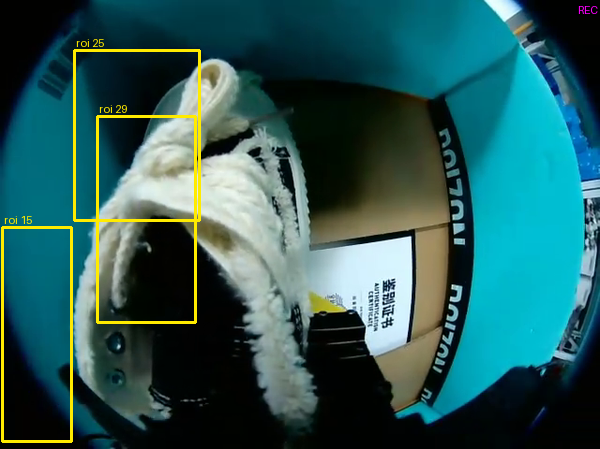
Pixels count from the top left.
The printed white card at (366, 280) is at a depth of 14.7 cm.
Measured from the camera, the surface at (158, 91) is 10.0 cm away.
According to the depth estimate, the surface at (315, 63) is 11.5 cm from the camera.
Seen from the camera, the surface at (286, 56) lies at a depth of 10.4 cm.
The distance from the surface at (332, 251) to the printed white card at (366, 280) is 3.9 cm.
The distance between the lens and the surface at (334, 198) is 14.4 cm.
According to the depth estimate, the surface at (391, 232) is 15.0 cm from the camera.
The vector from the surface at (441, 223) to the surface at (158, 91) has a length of 27.8 cm.
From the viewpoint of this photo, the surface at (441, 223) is 15.6 cm away.
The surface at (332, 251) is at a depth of 14.4 cm.
